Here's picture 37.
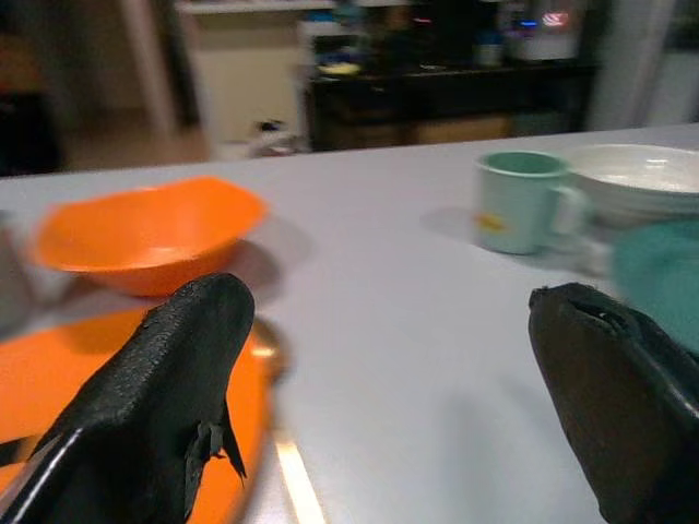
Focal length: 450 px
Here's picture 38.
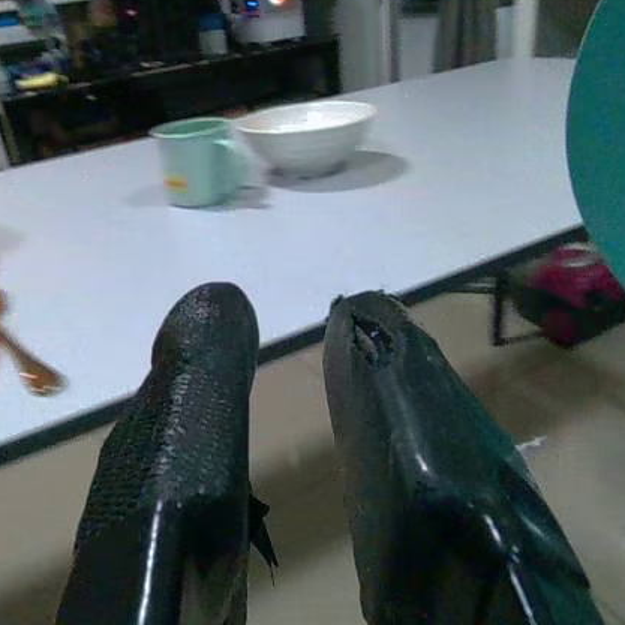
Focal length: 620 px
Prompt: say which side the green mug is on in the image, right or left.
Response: left

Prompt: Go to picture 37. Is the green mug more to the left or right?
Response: right

